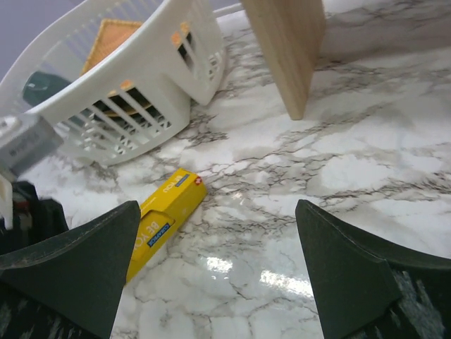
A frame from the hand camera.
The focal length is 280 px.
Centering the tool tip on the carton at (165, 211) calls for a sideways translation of 0.063 metres left.
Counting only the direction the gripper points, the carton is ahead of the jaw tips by 0.084 metres.
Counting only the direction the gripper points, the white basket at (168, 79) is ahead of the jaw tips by 0.252 metres.
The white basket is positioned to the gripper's left.
